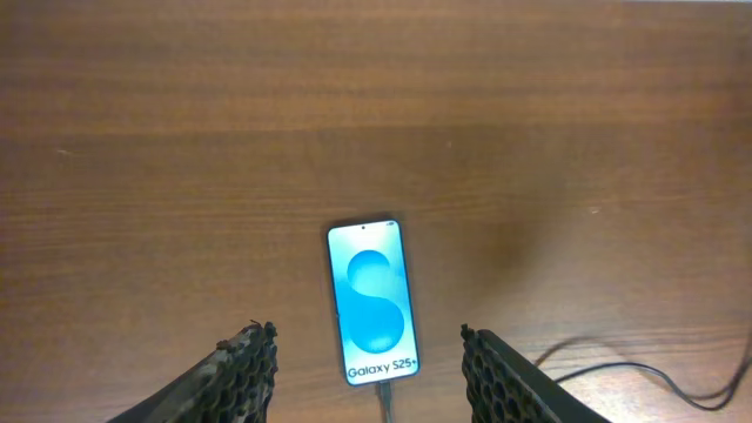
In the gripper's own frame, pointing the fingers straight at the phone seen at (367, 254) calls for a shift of 0.9 cm left and 13.4 cm down.
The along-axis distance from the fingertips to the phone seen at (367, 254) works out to 25.4 cm.
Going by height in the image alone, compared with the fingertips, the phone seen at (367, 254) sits higher.
